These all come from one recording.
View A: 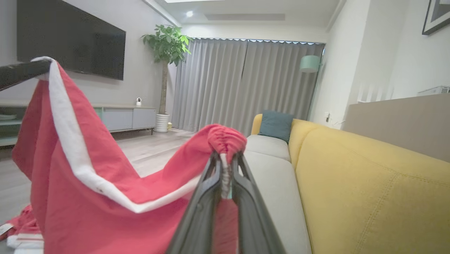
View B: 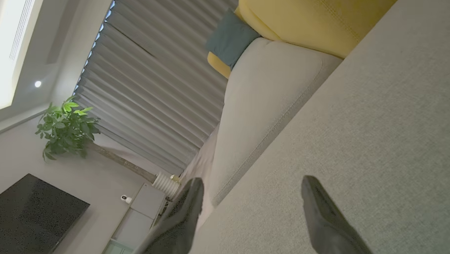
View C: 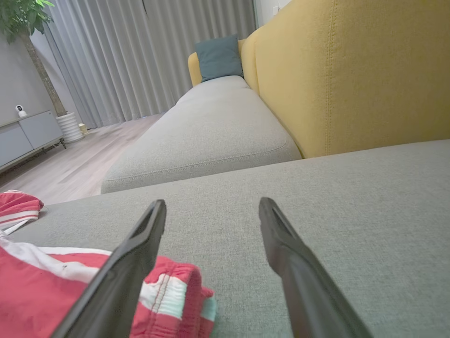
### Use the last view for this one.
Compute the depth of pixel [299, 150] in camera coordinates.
61 cm.

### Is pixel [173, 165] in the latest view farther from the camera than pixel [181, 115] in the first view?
No.

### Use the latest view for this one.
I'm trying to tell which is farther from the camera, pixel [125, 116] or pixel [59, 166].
Pixel [125, 116].

